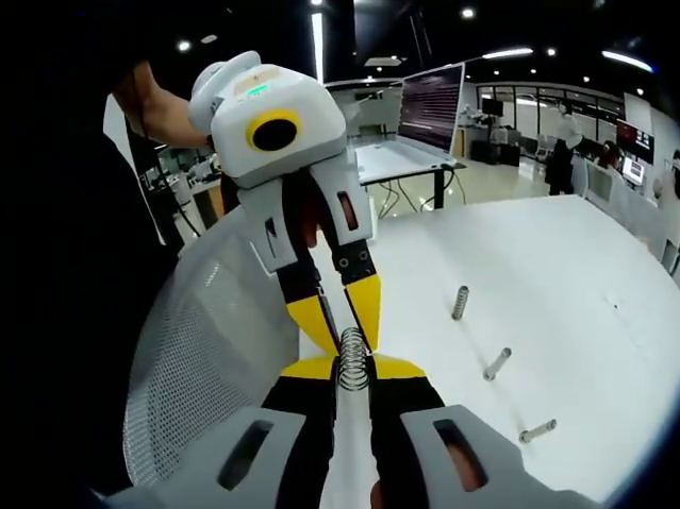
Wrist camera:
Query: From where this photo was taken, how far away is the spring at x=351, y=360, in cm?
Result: 11.6
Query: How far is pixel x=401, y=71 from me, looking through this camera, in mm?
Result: 4220
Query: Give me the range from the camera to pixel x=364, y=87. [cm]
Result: 464.8
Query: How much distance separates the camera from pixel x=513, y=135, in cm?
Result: 336.1
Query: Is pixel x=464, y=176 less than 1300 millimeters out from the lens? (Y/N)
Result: N.
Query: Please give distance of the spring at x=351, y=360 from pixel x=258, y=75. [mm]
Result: 163
